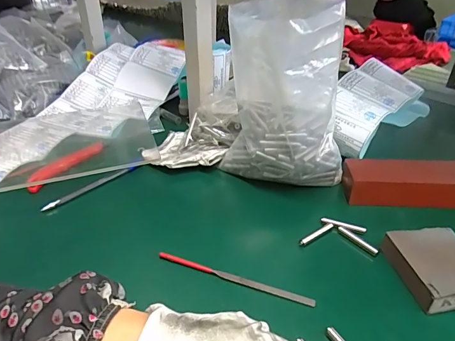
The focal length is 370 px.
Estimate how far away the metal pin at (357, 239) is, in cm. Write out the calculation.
Edges: (337, 227), (377, 254)
Actual size ≈ 5.1 cm
Apparent size = √((377 − 337)² + (254 − 227)²) = 48 px
Distance = focal length × actual size ÷ apparent size = 370 × 5.1 ÷ 48 = 39.3 cm
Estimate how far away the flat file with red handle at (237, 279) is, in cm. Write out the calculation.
Edges: (158, 255), (315, 304)
Actual size ≈ 15.7 cm
Apparent size = √((315 − 158)² + (304 − 255)²) = 164 px
Distance = focal length × actual size ÷ apparent size = 370 × 15.7 ÷ 164 = 35.4 cm
